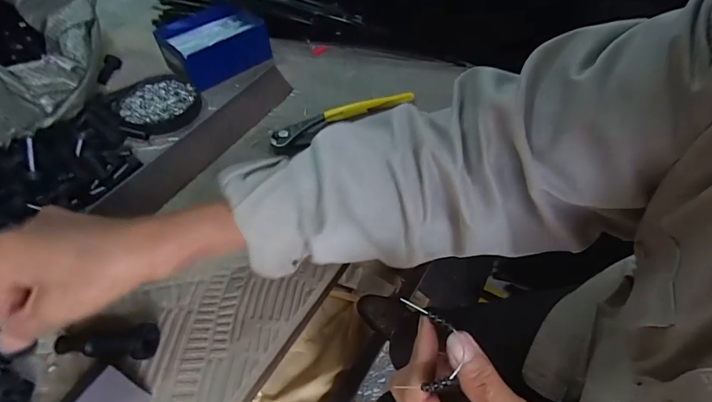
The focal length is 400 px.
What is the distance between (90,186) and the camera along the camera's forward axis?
0.38 meters

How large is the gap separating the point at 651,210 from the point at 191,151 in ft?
1.28

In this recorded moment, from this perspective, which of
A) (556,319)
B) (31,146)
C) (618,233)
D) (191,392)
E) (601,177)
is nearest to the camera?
(601,177)

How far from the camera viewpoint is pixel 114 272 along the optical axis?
0.24m

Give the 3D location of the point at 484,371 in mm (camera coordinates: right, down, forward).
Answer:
(67, 89, 205)

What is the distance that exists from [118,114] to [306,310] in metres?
0.32

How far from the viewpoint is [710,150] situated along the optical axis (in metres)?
0.20

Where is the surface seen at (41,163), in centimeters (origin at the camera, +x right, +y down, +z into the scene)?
(-28.5, -3.3, 37.7)

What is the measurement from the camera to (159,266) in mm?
248

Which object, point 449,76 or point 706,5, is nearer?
point 706,5

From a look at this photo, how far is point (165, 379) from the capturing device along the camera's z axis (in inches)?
10.96

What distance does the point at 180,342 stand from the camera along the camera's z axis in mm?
296

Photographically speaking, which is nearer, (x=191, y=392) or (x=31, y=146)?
(x=191, y=392)

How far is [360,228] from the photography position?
0.27m

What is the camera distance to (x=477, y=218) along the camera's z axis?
272 millimetres

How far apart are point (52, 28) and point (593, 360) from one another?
670mm

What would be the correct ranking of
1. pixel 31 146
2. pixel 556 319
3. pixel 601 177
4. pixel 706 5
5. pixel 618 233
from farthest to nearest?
pixel 556 319
pixel 31 146
pixel 618 233
pixel 601 177
pixel 706 5

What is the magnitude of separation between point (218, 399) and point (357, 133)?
7.91 inches

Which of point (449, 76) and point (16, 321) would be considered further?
point (449, 76)

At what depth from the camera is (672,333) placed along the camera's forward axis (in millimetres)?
230

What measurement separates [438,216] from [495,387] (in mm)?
127

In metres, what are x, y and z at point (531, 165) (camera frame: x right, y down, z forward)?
(0.109, -0.022, 0.246)

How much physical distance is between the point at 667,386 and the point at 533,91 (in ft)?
0.67
